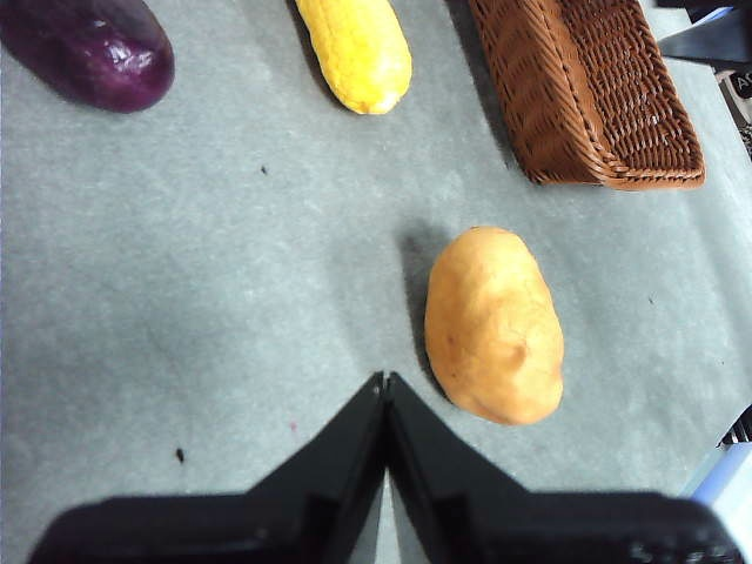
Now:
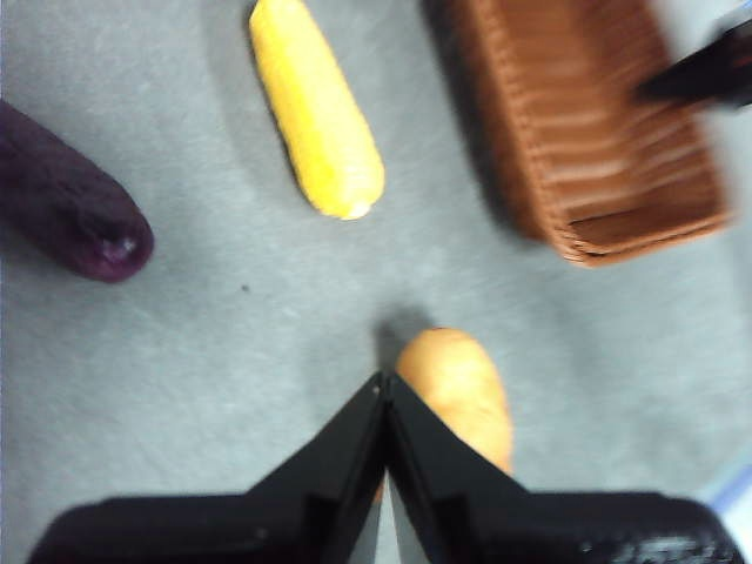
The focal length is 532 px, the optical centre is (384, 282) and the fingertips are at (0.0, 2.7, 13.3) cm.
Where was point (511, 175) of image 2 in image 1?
[531, 97]
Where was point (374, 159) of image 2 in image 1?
[403, 44]
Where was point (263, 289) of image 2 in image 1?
[284, 176]
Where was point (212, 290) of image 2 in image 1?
[227, 165]
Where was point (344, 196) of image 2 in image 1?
[377, 77]
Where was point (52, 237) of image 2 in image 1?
[57, 25]
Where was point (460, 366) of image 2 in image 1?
[511, 254]
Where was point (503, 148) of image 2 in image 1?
[522, 70]
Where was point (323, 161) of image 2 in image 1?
[355, 33]
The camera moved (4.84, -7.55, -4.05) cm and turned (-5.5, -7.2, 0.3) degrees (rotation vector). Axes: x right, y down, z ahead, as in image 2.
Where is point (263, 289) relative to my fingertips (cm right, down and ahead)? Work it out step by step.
In image 1: (284, 176)
Lens distortion: small
Corrected for the turn = (284, 176) rotated by (5.5, 7.2, -0.3) degrees = (350, 124)
Parallax in y = 124 - 289 = -165 px
Pixels from centre = 124 - 282 = -158 px
Depth = (focal length × move down - pixels from centre × move ahead) / parallax = (532 × (-7.55) - (-158) × (-4.05)) / (-165) = (-4016.6 - 639.9) / (-165) = -4656.5 / (-165) = 28.2 cm
Right of the camera = (x - centre x) × depth / focal length = (263 - 384) × 28.2 / 532 = -6.4 cm
Down from the camera = (y - centre y) × depth / focal length = (289 - 282) × 28.2 / 532 = 0.4 cm
From the fingertips = (right, down, depth) - fingertips = (-6.4, 0.4, 28.2) - (0.0, 2.7, 13.3) = (-6.4, -2.3, 14.9) cm
Between the fingers? no
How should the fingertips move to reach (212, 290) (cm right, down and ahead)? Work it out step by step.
In image 1: (227, 165)
Lens distortion: small
Corrected for the turn = (227, 165) rotated by (5.5, 7.2, -0.3) degrees = (294, 115)
Parallax in y = 115 - 290 = -175 px
Pixels from centre = 115 - 282 = -167 px
Depth = (focal length × move down - pixels from centre × move ahead) / parallax = (532 × (-7.55) - (-167) × (-4.05)) / (-175) = (-4016.6 - 676.35) / (-175) = -4692.95 / (-175) = 26.8 cm
Right of the camera = (x - centre x) × depth / focal length = (212 - 384) × 26.8 / 532 = -8.7 cm
Down from the camera = (y - centre y) × depth / focal length = (290 - 282) × 26.8 / 532 = 0.4 cm
From the fingertips = (right, down, depth) - fingertips = (-8.7, 0.4, 26.8) - (0.0, 2.7, 13.3) = (-8.7, -2.3, 13.5) cm
Between the fingers? no
